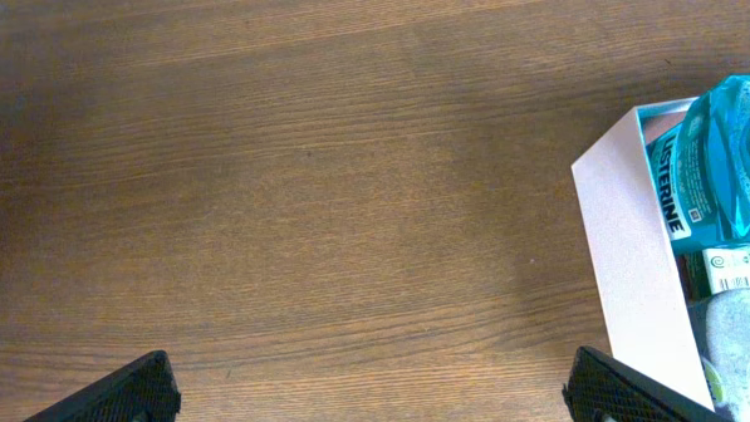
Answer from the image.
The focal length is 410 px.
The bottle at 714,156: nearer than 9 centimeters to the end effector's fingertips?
no
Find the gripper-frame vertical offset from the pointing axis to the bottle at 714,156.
up by 2.1 centimeters
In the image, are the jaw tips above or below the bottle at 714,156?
below
